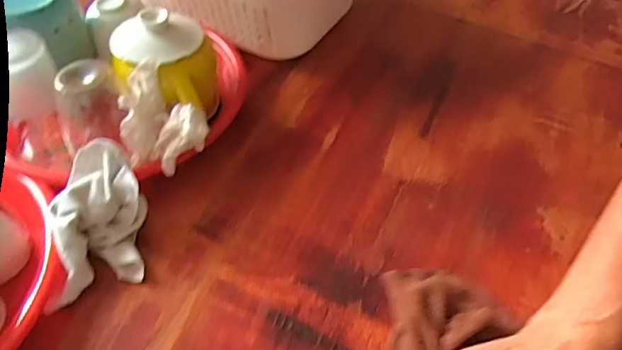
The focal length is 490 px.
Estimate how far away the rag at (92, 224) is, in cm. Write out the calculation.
Endpoints: (110, 140), (47, 313)
Physical size ≈ 14.5 cm
Apparent size = √((110 - 47)² + (313 - 140)²) = 184 px
Distance = focal length · physical size / apparent size = 490 · 14.5 / 184 = 38.6 cm
